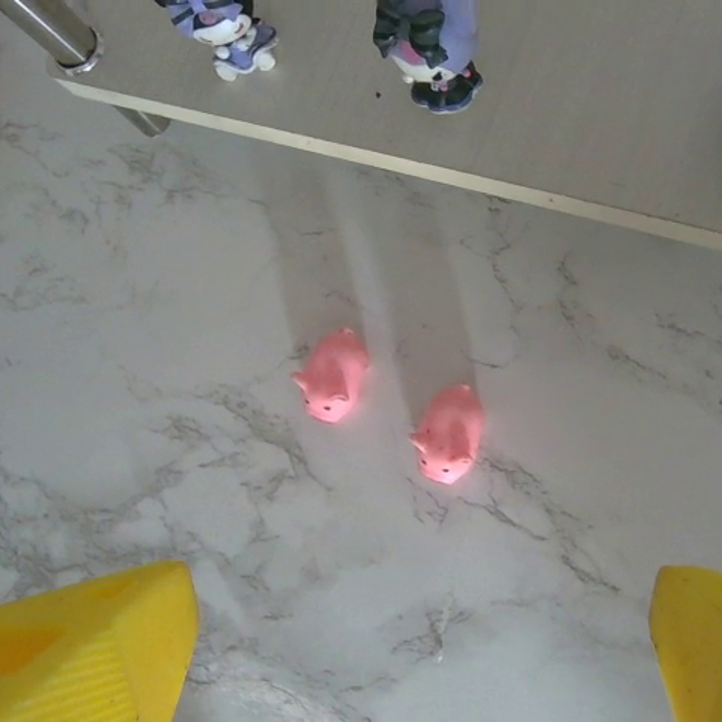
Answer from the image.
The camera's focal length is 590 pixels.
If y coordinates were measured upward from the bottom edge of the photo, which of the dark plastic figurine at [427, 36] or the pink pig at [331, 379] would have the smaller y?
Answer:
The pink pig.
Do you agree or disagree: the gripper isn't to the right of the pink pig in the wrist camera image.
Answer:
Disagree.
If the robot collected items in top-down order as shown in the photo, which of the dark plastic figurine or the pink pig would be collected earlier?
Answer:
The dark plastic figurine.
From the camera's view, does the pink pig add to the count of things on the gripper's right side?
Answer:
No.
